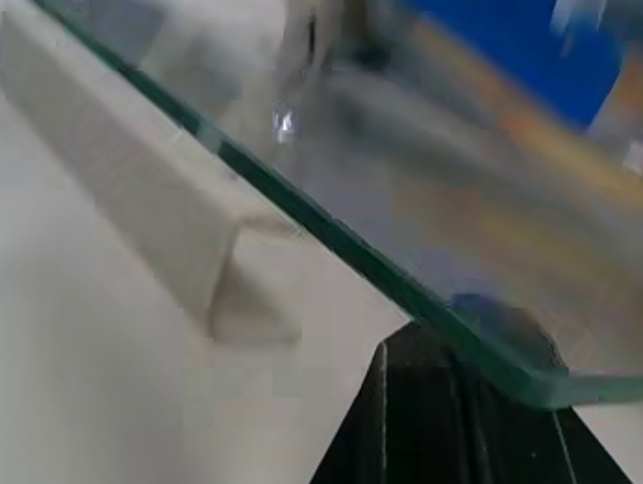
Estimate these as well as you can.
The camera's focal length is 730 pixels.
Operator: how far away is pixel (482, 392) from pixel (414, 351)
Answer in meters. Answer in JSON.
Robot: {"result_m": 0.009}
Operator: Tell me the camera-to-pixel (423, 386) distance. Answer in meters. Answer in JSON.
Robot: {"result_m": 0.070}
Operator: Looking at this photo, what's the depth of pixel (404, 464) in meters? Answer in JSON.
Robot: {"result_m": 0.063}
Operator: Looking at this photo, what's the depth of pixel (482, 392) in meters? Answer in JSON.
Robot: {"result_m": 0.069}
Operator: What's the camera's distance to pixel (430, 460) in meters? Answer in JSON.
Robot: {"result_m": 0.063}
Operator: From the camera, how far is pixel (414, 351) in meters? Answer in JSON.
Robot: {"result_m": 0.075}
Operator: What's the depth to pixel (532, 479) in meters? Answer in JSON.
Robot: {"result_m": 0.061}
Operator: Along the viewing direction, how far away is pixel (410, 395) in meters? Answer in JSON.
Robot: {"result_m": 0.069}
